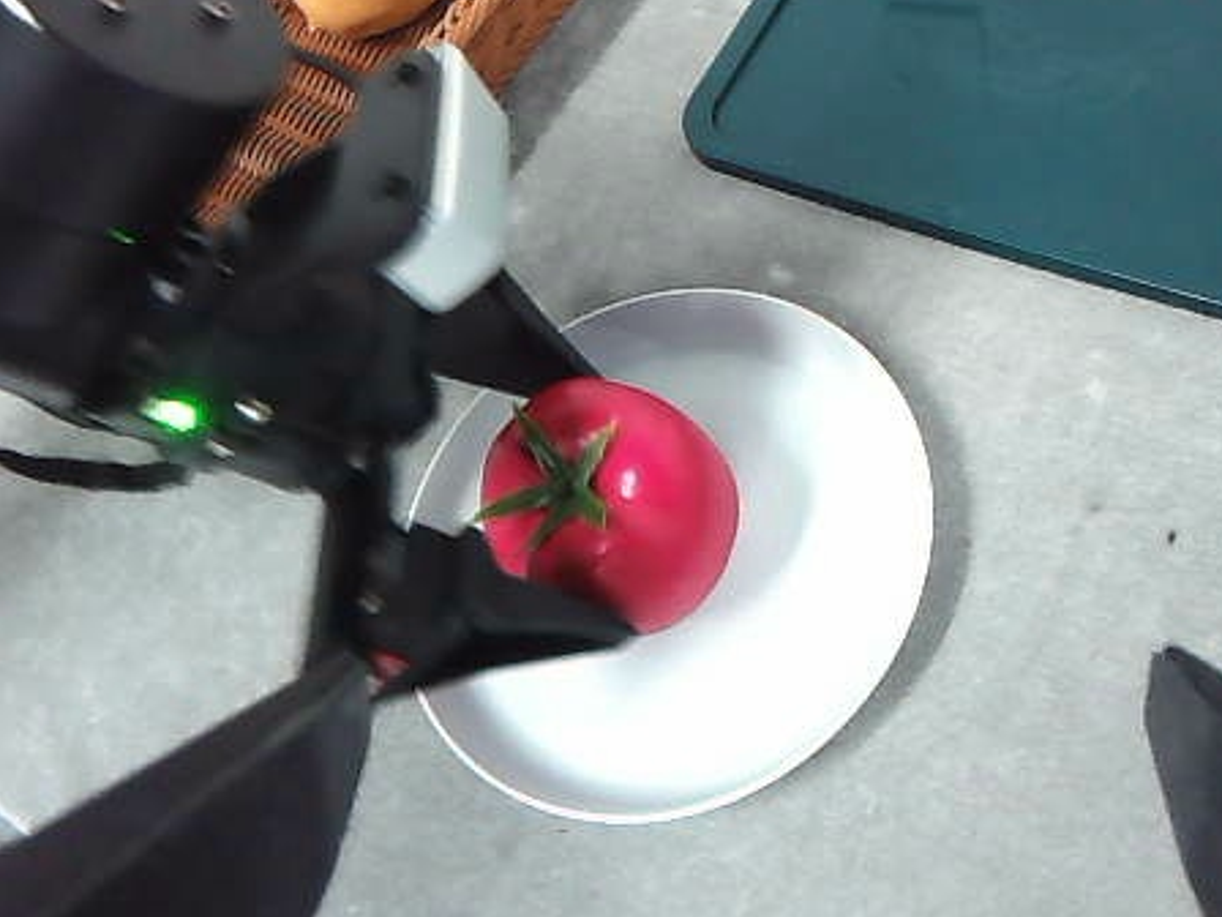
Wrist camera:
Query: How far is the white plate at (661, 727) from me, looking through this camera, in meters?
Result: Roughly 0.386 m.
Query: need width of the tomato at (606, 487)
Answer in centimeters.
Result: Roughly 7.7 cm.
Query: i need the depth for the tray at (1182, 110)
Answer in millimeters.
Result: Roughly 440 mm.
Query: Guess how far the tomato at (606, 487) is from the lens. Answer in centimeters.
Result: Roughly 35.1 cm.
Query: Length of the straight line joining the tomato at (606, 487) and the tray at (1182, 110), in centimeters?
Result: Roughly 24.9 cm.
